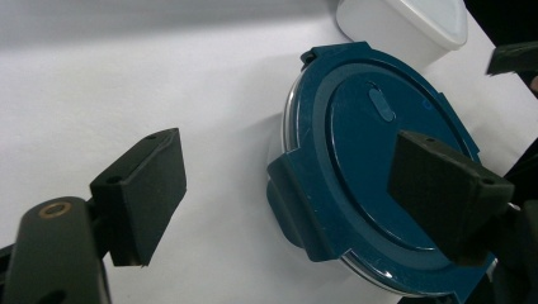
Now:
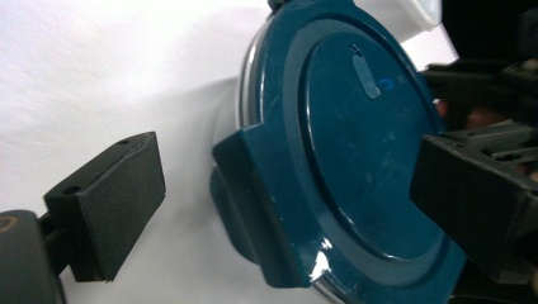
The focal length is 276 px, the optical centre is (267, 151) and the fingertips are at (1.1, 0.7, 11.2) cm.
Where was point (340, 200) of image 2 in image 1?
[360, 198]
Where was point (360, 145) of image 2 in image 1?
[378, 158]
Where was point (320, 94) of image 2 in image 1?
[342, 123]
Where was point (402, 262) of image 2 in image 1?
[422, 251]
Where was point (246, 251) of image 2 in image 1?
[295, 239]
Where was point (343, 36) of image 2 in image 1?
[360, 75]
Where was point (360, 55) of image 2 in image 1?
[377, 88]
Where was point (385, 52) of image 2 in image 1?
[402, 81]
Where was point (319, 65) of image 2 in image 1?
[340, 101]
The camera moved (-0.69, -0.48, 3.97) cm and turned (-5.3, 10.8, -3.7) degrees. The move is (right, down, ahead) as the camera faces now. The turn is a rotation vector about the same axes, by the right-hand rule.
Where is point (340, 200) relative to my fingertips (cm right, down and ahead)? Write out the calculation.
Same point in image 1: (360, 198)
Lens distortion: small
With the camera's turn undone = (360, 198) rotated by (5.3, -10.8, 3.7) degrees = (302, 175)
Disparity in x = 302 − 340 = -38 px
Pixels from centre = 302 − 267 = 35 px
Depth = (focal length × move right − pixels from centre × move ahead) ÷ disparity = (276 × (-0.69) − 35 × 3.97) ÷ (-38) = (-190.44 − 138.95) ÷ (-38) = -329.39 ÷ (-38) = 8.7 cm
Right of the camera = (x − centre x) × depth ÷ focal length = (340 − 267) × 8.7 ÷ 276 = 2.3 cm
Down from the camera = (y − centre y) × depth ÷ focal length = (200 − 151) × 8.7 ÷ 276 = 1.5 cm
From the fingertips = (right, down, depth) − fingertips = (2.3, 1.5, 8.7) − (1.1, 0.7, 11.2) = (1.2, 0.8, -2.5) cm
Between the fingers? maybe
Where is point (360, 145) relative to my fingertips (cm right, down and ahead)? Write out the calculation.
Same point in image 1: (378, 158)
Lens distortion: small
With the camera's turn undone = (378, 158) rotated by (5.3, -10.8, 3.7) degrees = (321, 138)
Disparity in x = 321 − 360 = -39 px
Pixels from centre = 321 − 267 = 54 px
Depth = (focal length × move right − pixels from centre × move ahead) ÷ disparity = (276 × (-0.69) − 54 × 3.97) ÷ (-39) = (-190.44 − 214.38) ÷ (-39) = -404.82 ÷ (-39) = 10.4 cm
Right of the camera = (x − centre x) × depth ÷ focal length = (360 − 267) × 10.4 ÷ 276 = 3.5 cm
Down from the camera = (y − centre y) × depth ÷ focal length = (145 − 151) × 10.4 ÷ 276 = -0.2 cm
From the fingertips = (right, down, depth) − fingertips = (3.5, -0.2, 10.4) − (1.1, 0.7, 11.2) = (2.4, -0.9, -0.8) cm
Between the fingers? maybe
